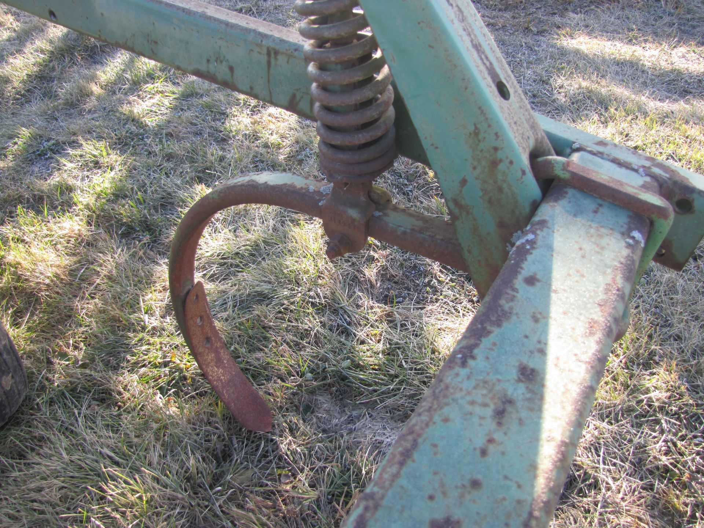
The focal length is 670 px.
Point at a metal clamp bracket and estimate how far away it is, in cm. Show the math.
Position in the image: (613, 195)
Endpoints: (540, 158), (667, 231)
Size in pixels = sqrt((667 - 540)^2 + (231 - 158)^2) = 146 px
Actual size: about 14.0 cm
Distance from the camera = focal length * actual size / size in pixels = 670 * 14.0 / 146 = 64.2 cm
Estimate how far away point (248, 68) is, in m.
0.85
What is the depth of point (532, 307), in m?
0.55
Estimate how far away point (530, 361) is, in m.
0.52
